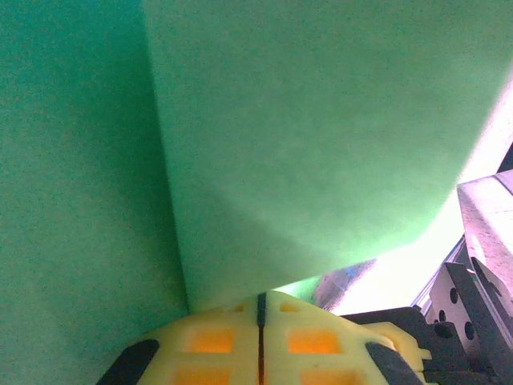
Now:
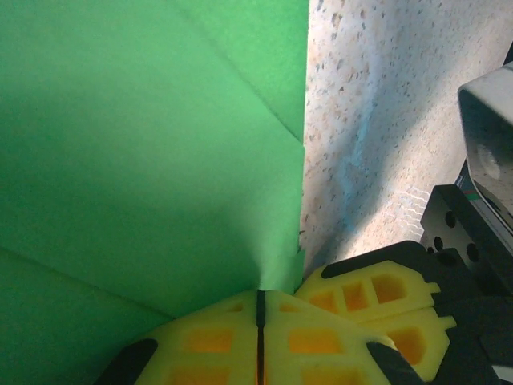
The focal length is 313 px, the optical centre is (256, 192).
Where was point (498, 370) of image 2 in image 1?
out of view
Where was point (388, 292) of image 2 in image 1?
hidden
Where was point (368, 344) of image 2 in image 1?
on the gripper
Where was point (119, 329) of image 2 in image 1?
on the gripper
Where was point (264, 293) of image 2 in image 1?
on the gripper
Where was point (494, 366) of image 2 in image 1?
out of view
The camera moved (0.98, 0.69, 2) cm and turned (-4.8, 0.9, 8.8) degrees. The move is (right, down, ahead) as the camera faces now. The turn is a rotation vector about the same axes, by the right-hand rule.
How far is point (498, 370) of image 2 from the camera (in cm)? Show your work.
Same point in image 1: out of view, so can't triangulate
Estimated depth ≈ 8.0 cm
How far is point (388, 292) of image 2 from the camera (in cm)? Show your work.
Same point in image 1: hidden, so can't triangulate
Estimated depth ≈ 11.2 cm
